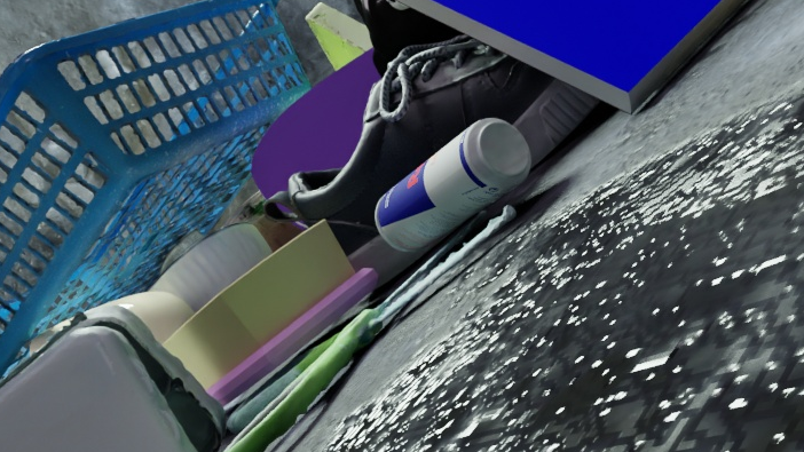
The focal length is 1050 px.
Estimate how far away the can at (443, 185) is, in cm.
47.5
